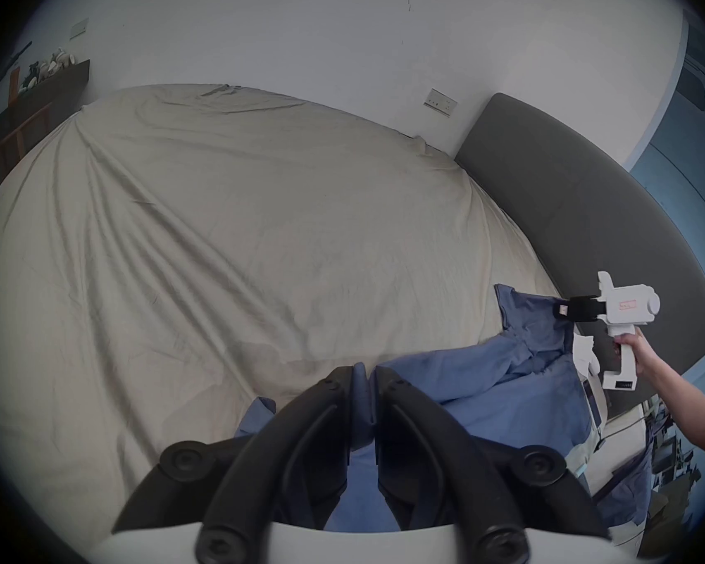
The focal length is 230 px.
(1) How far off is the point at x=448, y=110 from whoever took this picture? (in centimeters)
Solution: Roughly 97.3 cm
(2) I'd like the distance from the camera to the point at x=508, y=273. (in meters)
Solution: Roughly 0.525 m
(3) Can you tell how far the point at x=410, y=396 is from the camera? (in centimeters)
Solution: Roughly 8.2 cm
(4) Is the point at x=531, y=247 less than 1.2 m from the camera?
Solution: Yep
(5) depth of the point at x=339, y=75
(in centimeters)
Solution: Roughly 80.1 cm
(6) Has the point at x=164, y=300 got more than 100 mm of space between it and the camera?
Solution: Yep
